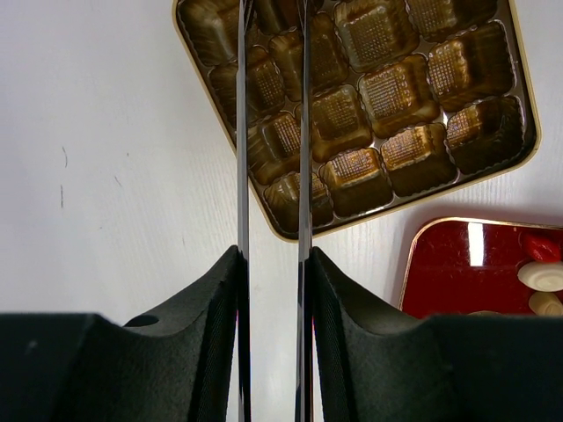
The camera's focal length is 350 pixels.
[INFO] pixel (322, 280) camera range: 0.11 meters
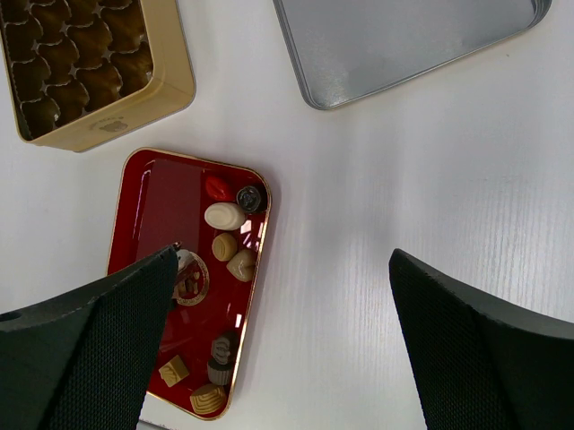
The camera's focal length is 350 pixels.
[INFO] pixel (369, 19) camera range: 0.29 meters
